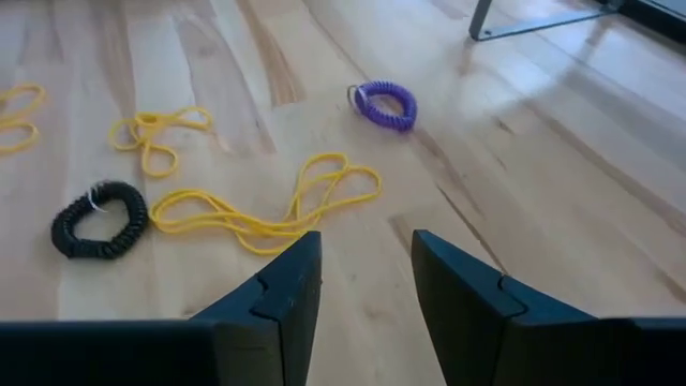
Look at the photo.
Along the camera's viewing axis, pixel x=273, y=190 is 223 millimetres out.
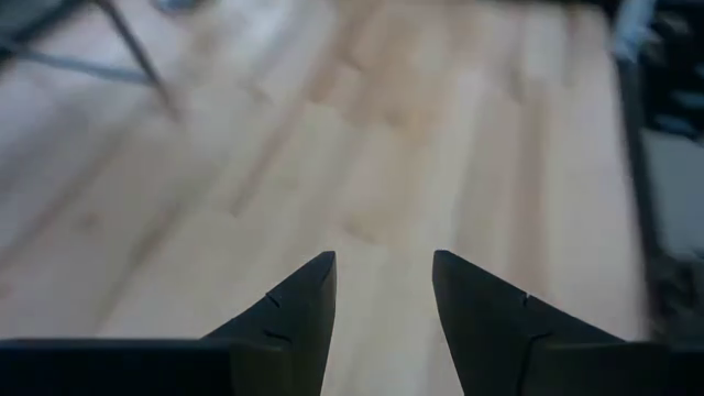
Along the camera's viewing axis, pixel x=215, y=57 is 444 millimetres out.
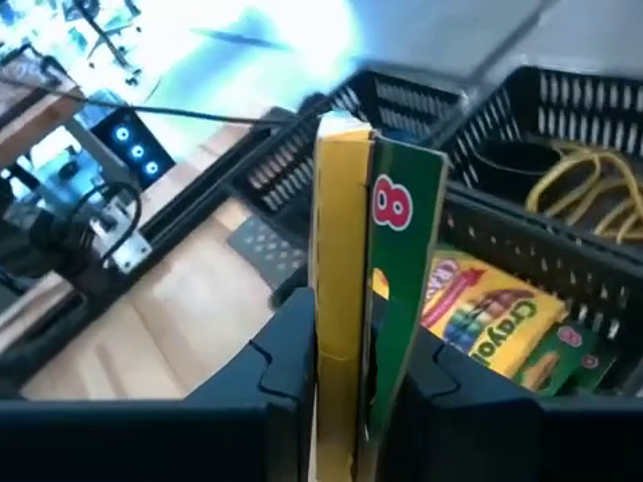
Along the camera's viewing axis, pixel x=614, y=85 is 258 millimetres out.
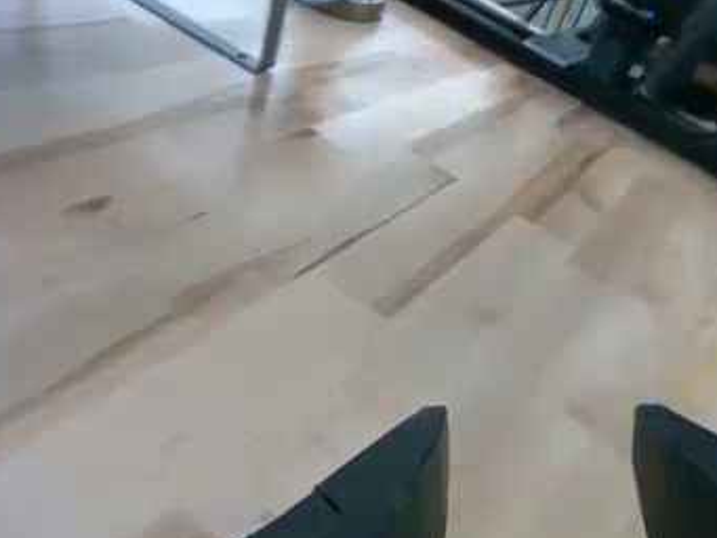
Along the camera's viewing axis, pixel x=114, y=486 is 214 millimetres out.
